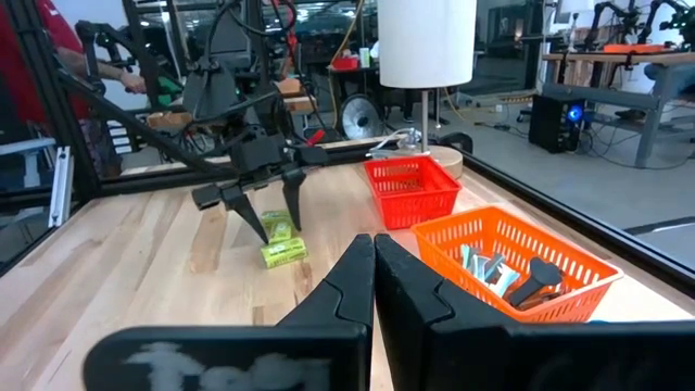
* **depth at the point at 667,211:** 7.3 ft
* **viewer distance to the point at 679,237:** 6.5 ft
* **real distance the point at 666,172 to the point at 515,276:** 11.4 ft
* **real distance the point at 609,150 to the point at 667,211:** 4.5 ft
